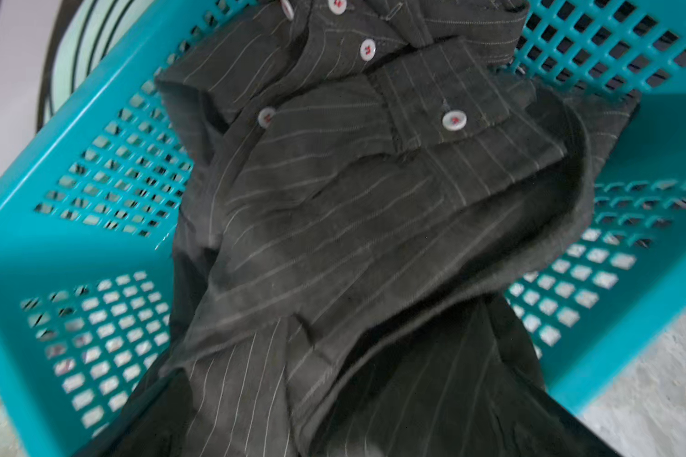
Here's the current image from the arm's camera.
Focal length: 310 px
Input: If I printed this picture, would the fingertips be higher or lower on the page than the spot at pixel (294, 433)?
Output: higher
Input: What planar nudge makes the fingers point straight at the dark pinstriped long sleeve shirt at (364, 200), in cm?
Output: right by 1.4 cm, then up by 2.4 cm
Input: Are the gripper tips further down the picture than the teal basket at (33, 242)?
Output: yes
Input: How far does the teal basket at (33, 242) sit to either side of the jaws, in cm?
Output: left by 19.0 cm
